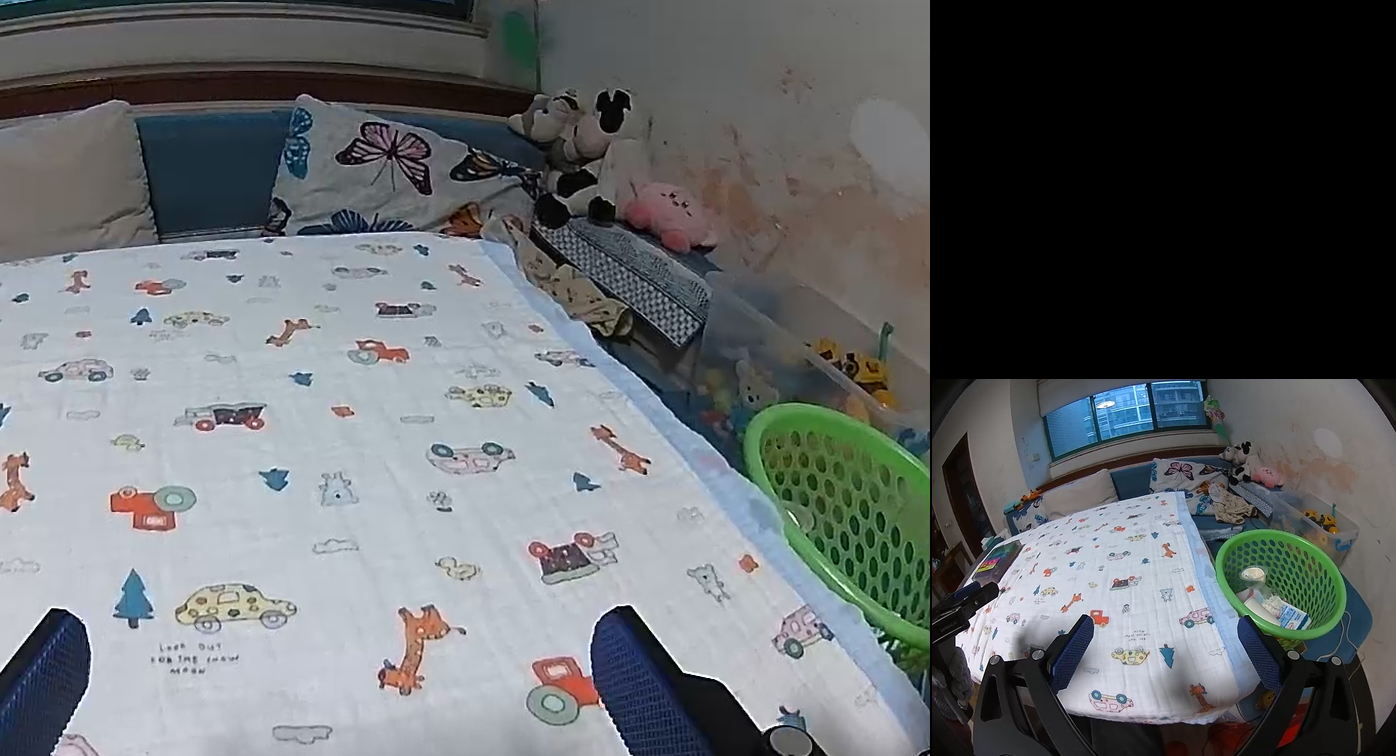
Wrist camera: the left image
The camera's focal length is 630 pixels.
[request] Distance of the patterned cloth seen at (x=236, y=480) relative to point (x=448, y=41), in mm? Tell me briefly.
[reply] Around 2125 millimeters.
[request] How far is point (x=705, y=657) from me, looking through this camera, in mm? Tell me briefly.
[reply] 278 millimeters or so.
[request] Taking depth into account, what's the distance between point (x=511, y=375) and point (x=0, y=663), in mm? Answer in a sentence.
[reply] I get 382 millimeters.
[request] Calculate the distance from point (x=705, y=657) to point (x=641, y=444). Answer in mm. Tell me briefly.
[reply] Somewhere around 176 millimeters.
